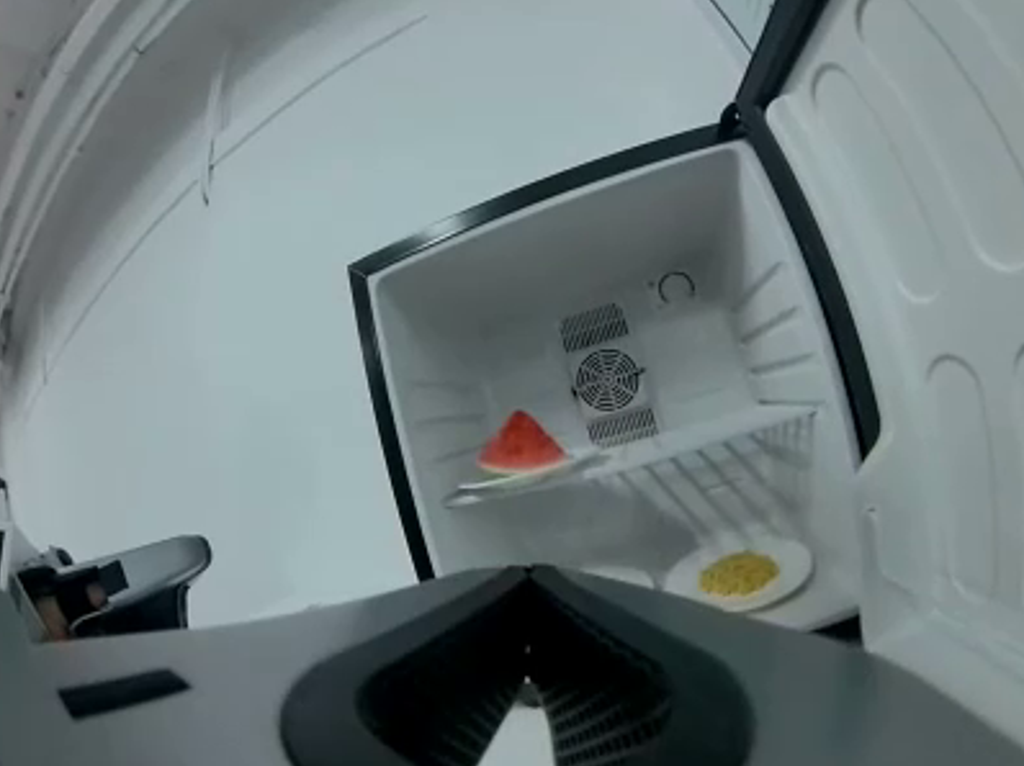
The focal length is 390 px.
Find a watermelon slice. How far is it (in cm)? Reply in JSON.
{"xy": [523, 448], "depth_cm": 38.5}
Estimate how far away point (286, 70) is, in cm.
95.3
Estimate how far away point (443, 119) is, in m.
0.754
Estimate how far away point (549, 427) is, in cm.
52.6
